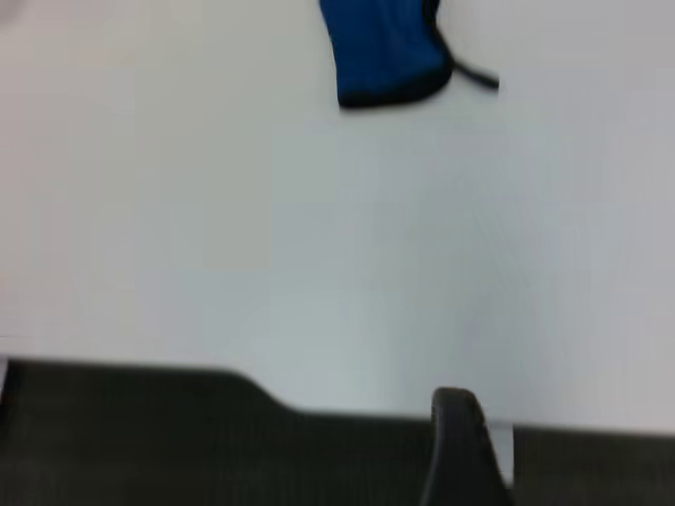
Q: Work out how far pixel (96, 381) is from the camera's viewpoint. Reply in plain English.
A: Pixel (96, 381) sits about 45.7 centimeters away.
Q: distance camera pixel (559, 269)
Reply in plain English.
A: Around 46.2 centimeters.
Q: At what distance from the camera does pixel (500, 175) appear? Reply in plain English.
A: About 48.8 centimeters.
